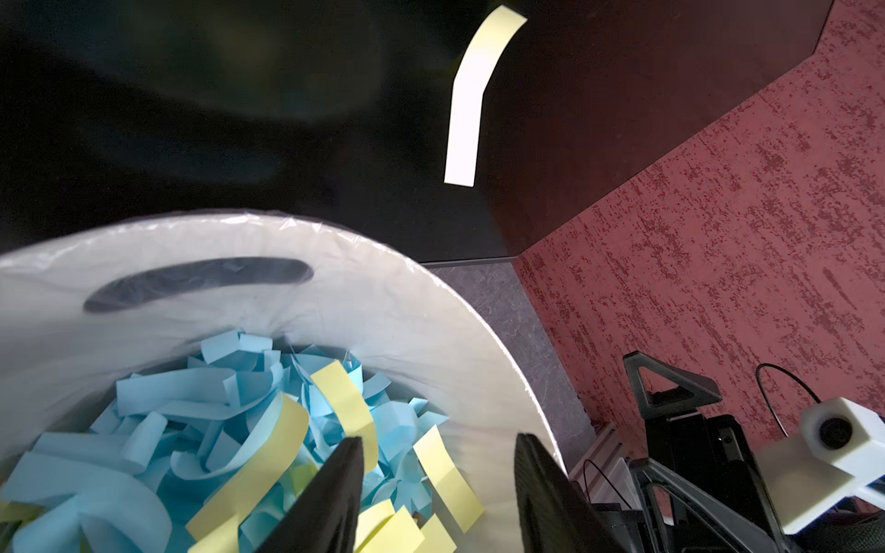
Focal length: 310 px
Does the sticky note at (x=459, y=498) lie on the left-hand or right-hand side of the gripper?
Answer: Right
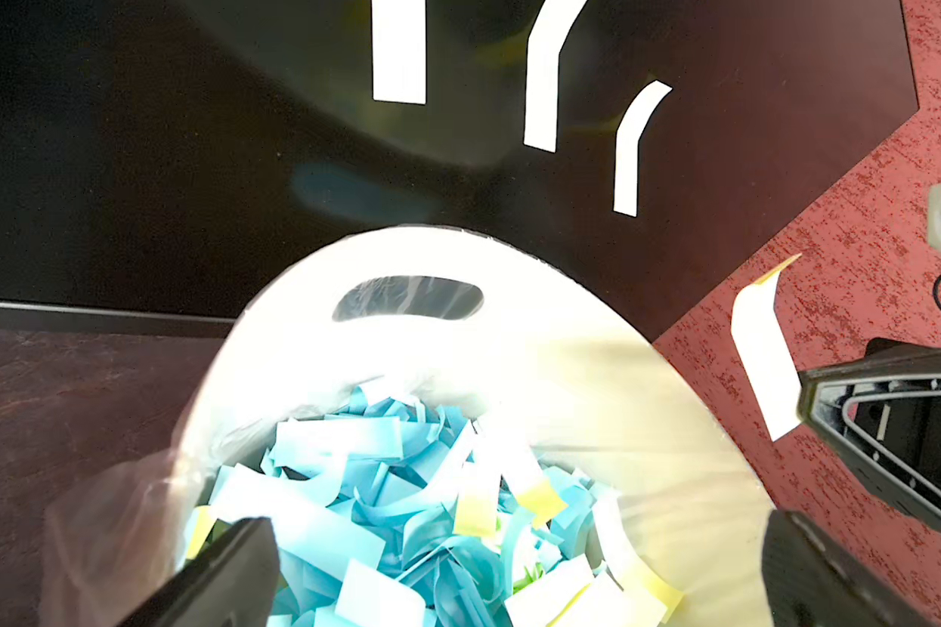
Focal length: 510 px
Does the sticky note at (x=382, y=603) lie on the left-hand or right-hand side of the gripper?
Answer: Left
